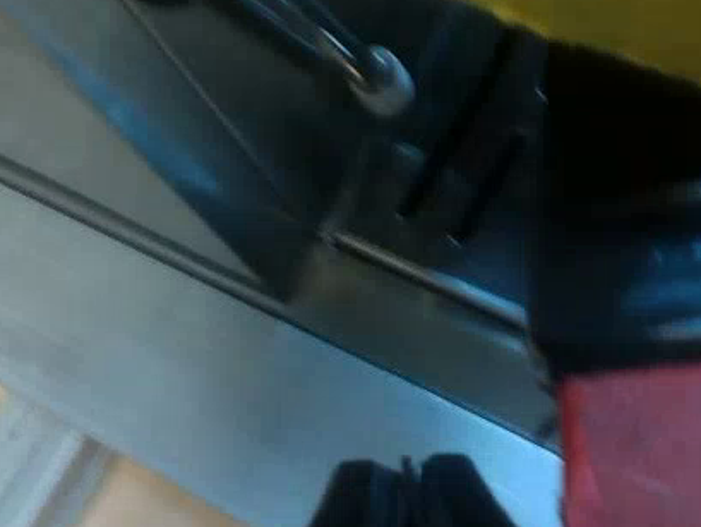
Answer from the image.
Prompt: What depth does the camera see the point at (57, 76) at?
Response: About 0.188 m

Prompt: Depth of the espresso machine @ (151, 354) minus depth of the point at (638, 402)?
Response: About 0.182 m

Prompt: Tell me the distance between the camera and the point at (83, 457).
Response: About 0.314 m

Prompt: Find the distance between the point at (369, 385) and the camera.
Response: About 0.260 m

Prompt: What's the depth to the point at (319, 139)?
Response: About 0.251 m

